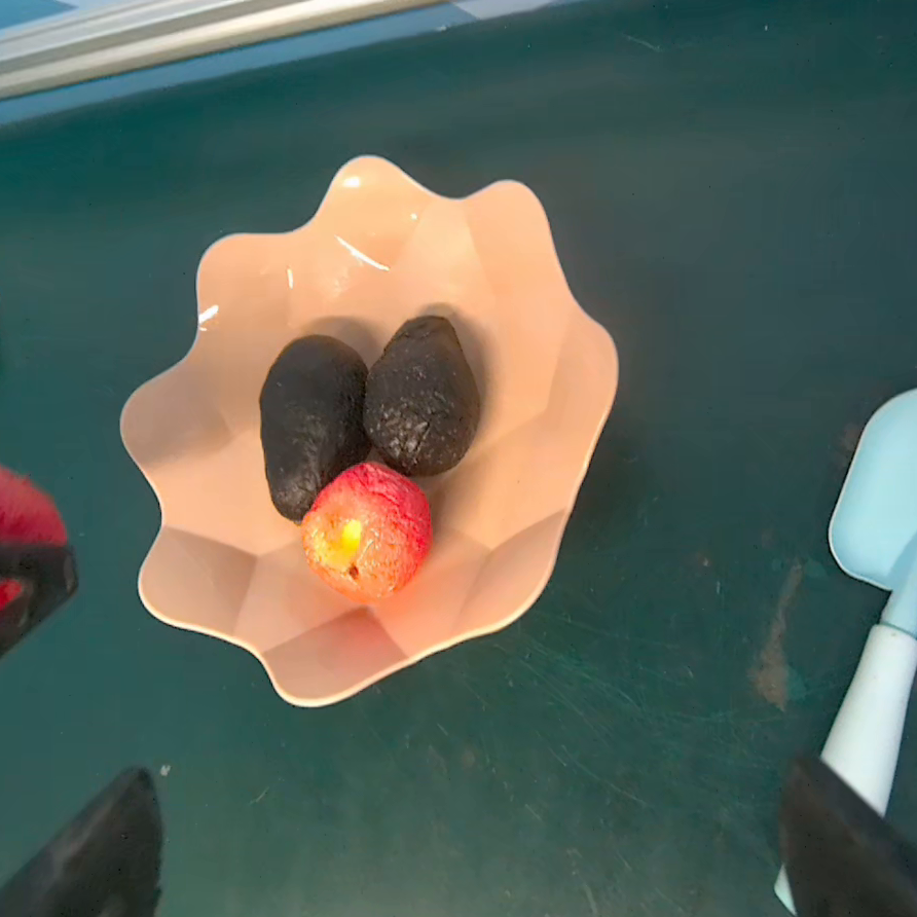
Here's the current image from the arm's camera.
**Which item is narrower across in real life, the bowl at (398, 251) or the avocado at (425, 405)?**
The avocado.

**The direction from the bowl at (398, 251) to the avocado at (425, 405) in the image: down or up?**
Down.

